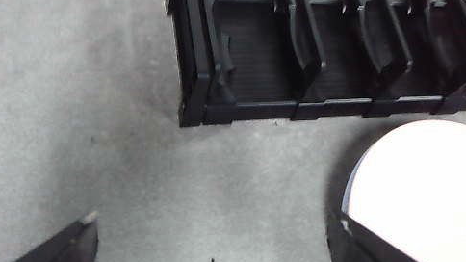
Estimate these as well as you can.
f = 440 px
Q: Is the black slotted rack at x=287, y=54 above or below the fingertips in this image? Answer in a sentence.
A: In the image, the black slotted rack at x=287, y=54 is above the fingertips.
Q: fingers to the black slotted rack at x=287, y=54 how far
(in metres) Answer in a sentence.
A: The gap is 0.277 m.
